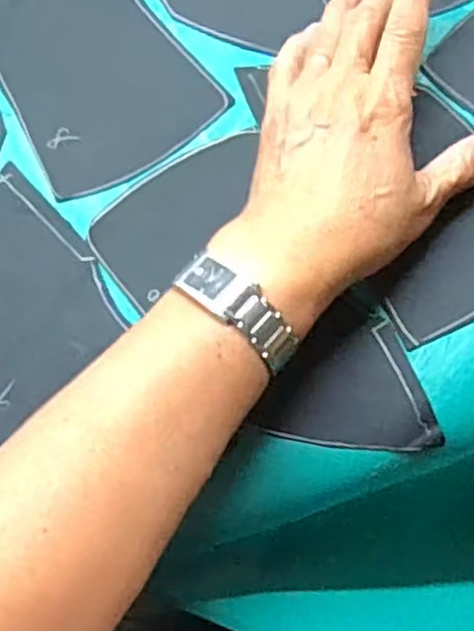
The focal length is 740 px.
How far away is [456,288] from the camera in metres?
0.345

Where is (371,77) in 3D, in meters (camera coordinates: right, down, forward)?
(0.060, -0.105, 0.323)

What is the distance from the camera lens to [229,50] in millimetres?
377

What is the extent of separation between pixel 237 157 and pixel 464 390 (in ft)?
0.519

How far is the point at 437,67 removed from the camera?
0.362 metres

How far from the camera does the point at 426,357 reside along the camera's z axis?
0.339 metres

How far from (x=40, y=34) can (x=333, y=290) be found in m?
0.205

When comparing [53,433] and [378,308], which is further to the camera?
[378,308]

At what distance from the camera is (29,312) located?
14.07 inches

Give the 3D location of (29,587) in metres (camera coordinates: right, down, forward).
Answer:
(-0.069, 0.091, 0.250)

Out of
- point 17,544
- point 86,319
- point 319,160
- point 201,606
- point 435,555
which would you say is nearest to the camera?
point 17,544

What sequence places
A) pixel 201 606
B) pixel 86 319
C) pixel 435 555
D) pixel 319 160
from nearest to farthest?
pixel 319 160 → pixel 86 319 → pixel 201 606 → pixel 435 555

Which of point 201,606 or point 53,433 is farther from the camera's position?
point 201,606

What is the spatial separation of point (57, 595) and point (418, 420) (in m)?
0.171

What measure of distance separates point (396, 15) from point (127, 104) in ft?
0.452

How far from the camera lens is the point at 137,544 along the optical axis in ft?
0.896

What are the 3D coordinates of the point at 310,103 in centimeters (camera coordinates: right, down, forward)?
(3.3, -9.3, 32.4)

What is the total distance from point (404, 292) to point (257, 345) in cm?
9.5

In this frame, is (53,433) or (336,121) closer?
(53,433)

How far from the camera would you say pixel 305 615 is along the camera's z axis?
40.7 centimetres

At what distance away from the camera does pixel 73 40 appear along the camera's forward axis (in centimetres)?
38.1

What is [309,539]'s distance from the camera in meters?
0.412

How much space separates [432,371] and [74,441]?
166 millimetres
